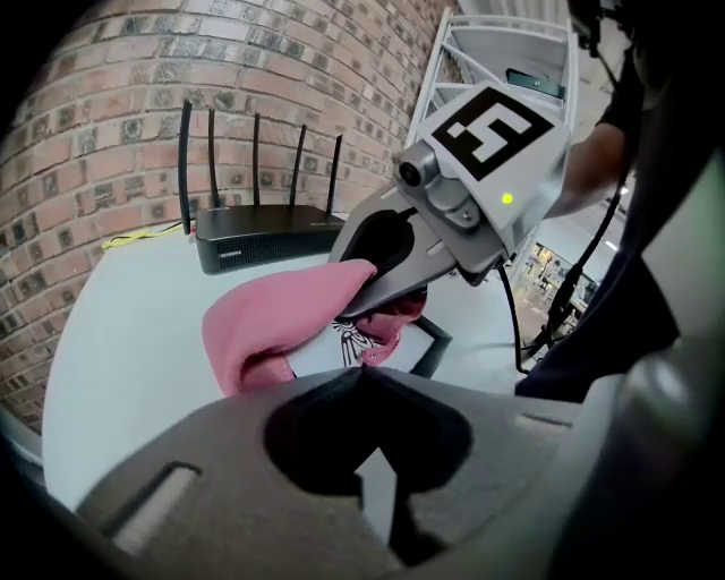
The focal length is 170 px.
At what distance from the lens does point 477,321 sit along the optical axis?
0.223 metres

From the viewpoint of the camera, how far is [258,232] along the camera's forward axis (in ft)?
0.603

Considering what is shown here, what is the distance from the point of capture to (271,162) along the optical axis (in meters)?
0.358

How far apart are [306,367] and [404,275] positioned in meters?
0.093

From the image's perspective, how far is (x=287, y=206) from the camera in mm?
330

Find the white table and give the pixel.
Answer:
(125,340)

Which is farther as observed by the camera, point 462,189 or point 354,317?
point 354,317

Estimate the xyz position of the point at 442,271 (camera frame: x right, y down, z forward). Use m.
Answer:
(0.052, -0.009, 0.103)

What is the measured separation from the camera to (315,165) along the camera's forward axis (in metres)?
0.451

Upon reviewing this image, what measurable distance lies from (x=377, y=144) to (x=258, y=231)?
64.1 centimetres

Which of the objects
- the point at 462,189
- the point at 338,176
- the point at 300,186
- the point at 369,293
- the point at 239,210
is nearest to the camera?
the point at 462,189

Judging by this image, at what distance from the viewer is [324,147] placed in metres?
0.433

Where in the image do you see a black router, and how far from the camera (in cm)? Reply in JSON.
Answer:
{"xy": [266, 235], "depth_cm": 19.1}

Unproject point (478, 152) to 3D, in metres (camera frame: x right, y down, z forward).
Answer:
(0.061, -0.069, 0.065)

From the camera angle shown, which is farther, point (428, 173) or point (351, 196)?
point (351, 196)

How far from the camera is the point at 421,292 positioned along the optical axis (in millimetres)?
141

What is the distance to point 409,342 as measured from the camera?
0.498 ft

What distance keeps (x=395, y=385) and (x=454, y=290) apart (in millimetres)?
264

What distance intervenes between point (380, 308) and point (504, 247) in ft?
0.326
